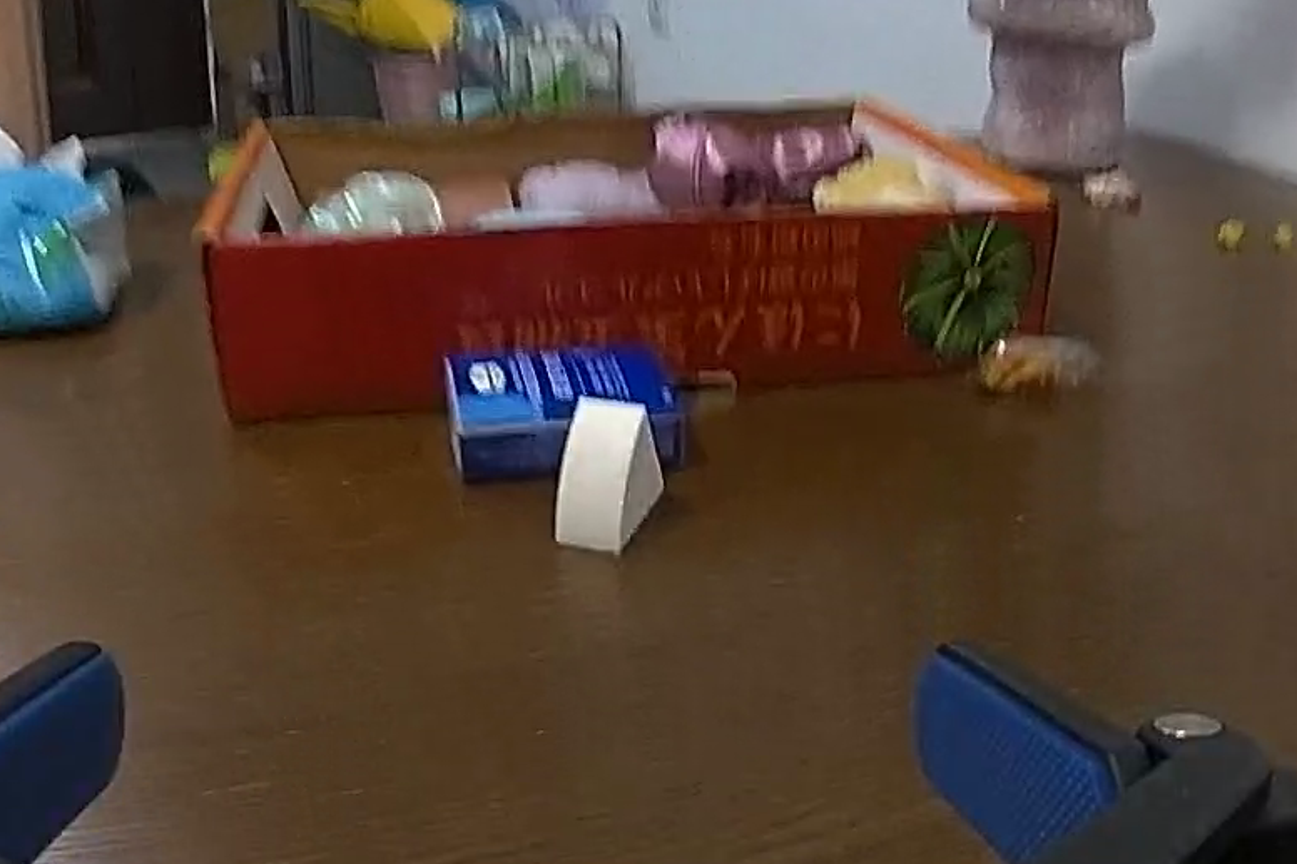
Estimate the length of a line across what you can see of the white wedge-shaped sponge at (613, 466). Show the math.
Physical span ≈ 4.5 cm
Endpoints: (601, 554), (622, 402)
Span in the image = √((622 - 601)² + (554 - 402)²) = 153 px
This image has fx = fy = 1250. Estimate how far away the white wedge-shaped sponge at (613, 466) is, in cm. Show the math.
Distance = focal length × physical span / span in the image = 1250 × 4.5 / 153 = 36.8 cm
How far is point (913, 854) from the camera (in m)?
0.238
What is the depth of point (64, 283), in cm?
53.5
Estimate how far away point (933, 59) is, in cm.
133.8
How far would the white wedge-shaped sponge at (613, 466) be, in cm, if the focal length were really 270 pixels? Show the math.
Distance = focal length × physical span / span in the image = 270 × 4.5 / 153 = 7.9 cm
